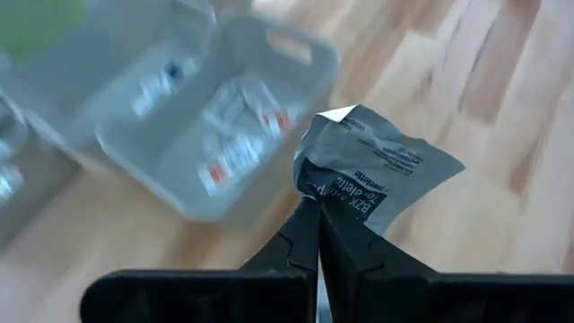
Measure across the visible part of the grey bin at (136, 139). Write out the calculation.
Physical size ≈ 19.6 cm
Edge pixels: (152, 190), (330, 46)
Size in pixels = √((330 - 152)² + (190 - 46)²) = 229 px
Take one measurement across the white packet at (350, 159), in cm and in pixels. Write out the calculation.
Physical size ≈ 4.9 cm
Edge pixels: (305, 135), (421, 196)
Size in pixels = √((421 - 305)² + (196 - 135)²) = 131 px
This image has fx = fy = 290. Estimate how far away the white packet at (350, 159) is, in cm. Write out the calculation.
Distance from the camera = focal length × physical size / size in pixels = 290 × 4.9 / 131 = 10.8 cm
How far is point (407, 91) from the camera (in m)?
0.33
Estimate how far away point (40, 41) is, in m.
0.29
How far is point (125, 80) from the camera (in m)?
0.36
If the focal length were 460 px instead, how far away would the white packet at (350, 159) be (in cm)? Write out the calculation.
Distance from the camera = focal length × physical size / size in pixels = 460 × 4.9 / 131 = 17.2 cm
